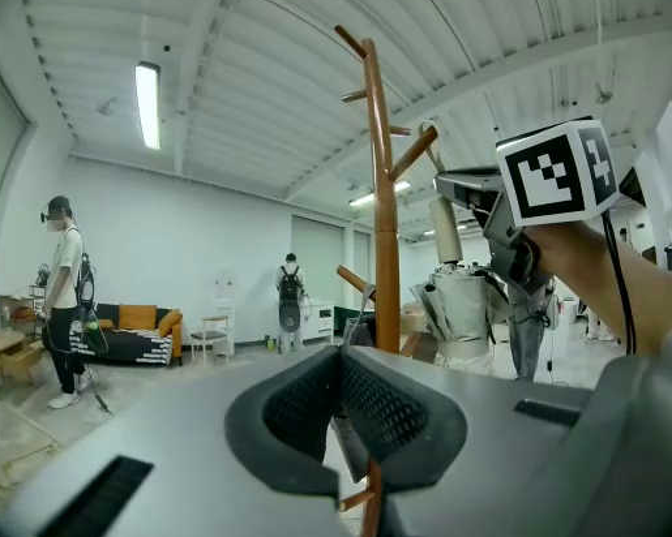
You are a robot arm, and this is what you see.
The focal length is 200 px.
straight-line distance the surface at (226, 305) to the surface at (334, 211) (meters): 4.05
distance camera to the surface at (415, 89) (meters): 1.80
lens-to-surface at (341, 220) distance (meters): 6.67
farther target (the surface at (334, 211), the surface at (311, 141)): surface at (334, 211)
